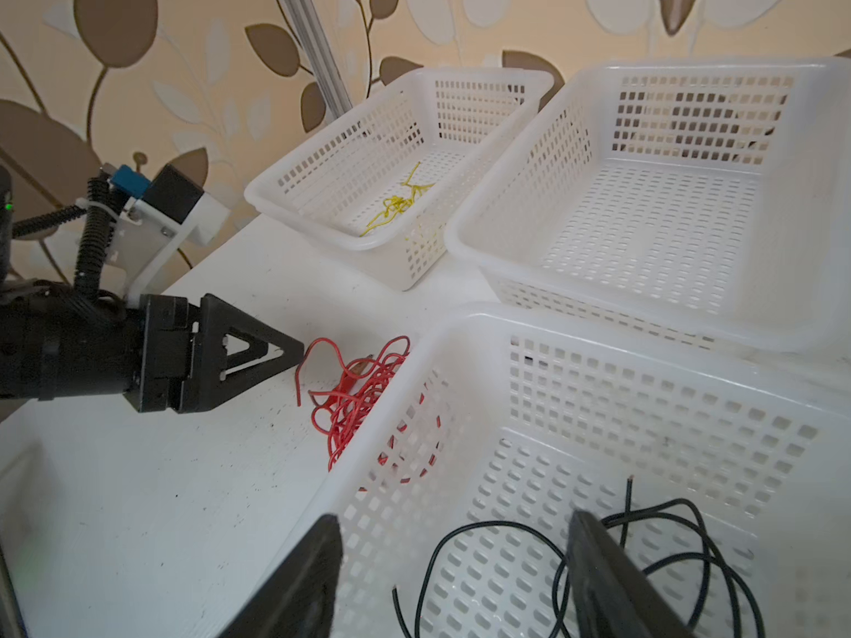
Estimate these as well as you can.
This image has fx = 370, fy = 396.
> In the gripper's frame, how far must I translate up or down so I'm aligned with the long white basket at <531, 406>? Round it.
It's 9 centimetres down in the gripper's frame.
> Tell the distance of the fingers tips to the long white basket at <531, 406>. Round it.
My estimate: 19 centimetres.
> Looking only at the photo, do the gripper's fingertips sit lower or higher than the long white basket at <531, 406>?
In the photo, the gripper's fingertips appear lower than the long white basket at <531, 406>.
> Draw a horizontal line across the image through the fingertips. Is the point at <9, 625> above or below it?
The point at <9, 625> appears below the fingertips in the image.
